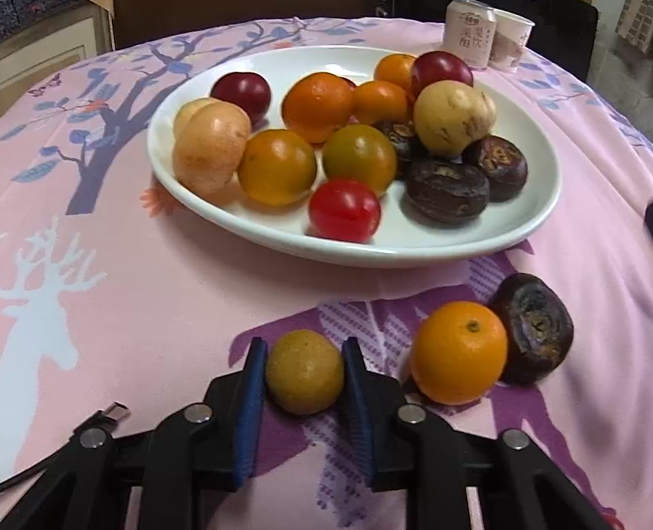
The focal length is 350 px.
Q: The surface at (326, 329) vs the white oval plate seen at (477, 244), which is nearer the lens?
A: white oval plate seen at (477, 244)
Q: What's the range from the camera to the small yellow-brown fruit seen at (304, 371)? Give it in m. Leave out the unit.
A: 0.105
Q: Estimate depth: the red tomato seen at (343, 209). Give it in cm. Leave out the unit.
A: 13.6
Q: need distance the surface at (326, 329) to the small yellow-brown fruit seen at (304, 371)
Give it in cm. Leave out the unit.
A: 3.6
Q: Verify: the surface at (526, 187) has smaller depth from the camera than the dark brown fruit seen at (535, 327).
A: no
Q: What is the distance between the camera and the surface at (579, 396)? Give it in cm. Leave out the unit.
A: 12.0
